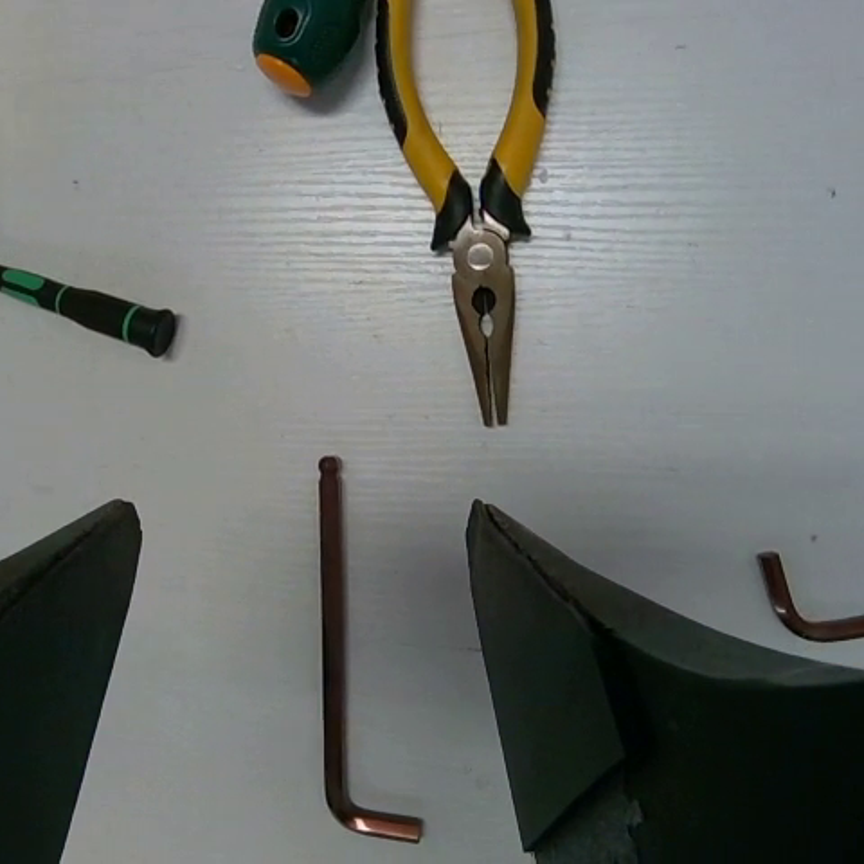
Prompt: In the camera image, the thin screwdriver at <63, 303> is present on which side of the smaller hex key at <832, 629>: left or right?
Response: Left

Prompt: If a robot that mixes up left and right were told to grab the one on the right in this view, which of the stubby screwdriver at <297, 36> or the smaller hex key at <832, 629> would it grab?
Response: The stubby screwdriver

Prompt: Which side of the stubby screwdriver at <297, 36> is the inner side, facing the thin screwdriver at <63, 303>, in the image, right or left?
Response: Left

